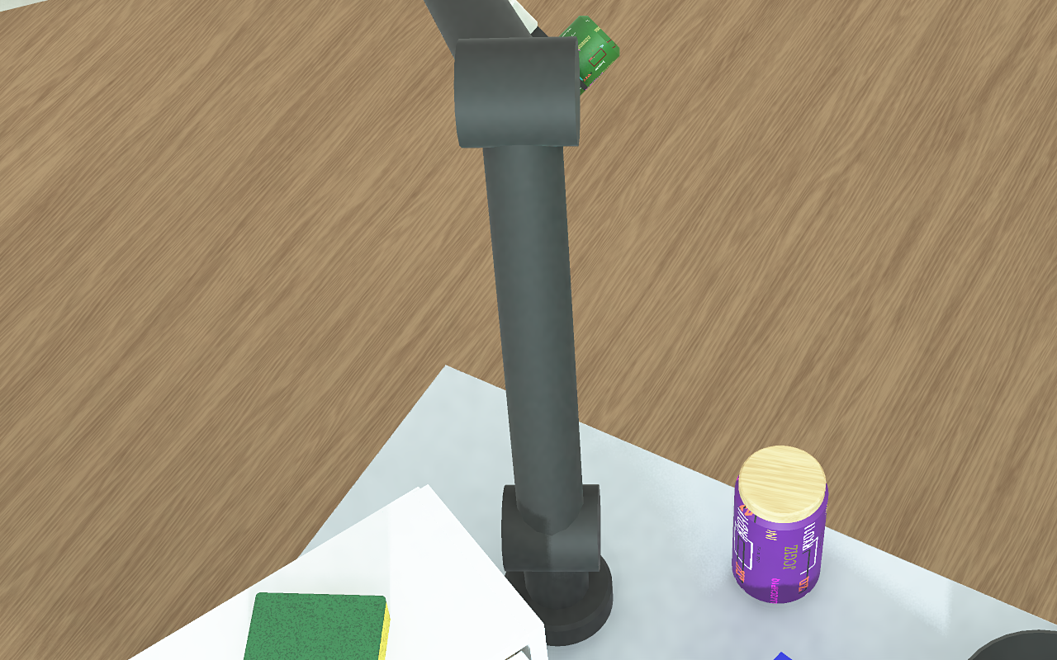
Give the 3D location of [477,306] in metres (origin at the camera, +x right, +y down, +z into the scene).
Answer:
(-0.088, -0.041, 3.109)

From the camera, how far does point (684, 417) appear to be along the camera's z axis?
9.601ft

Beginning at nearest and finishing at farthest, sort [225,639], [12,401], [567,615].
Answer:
1. [225,639]
2. [567,615]
3. [12,401]

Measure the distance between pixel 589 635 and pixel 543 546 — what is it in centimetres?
14.5

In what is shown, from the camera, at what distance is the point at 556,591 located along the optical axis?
1.680m

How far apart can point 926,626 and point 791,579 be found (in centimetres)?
13.8

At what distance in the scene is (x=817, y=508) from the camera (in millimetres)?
1634

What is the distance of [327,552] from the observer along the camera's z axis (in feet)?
5.061

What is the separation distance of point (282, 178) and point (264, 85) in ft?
0.871

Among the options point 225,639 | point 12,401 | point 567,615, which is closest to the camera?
point 225,639

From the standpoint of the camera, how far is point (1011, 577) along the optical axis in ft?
8.846

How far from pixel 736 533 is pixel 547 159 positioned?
20.06 inches

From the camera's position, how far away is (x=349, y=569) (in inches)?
60.22

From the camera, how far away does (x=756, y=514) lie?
163.3 cm

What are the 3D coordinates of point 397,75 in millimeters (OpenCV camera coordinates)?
(-254, -495, 3504)

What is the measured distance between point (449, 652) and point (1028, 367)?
5.675 ft

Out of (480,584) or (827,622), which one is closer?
(480,584)

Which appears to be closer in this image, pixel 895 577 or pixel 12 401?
pixel 895 577

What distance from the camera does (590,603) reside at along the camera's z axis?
1.706 metres

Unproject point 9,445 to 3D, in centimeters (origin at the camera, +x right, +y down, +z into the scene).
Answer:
(-85.8, 19.2, 298.0)

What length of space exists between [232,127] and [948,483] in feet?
4.948

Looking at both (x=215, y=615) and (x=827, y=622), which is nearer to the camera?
(x=215, y=615)

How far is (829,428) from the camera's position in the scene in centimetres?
289.4
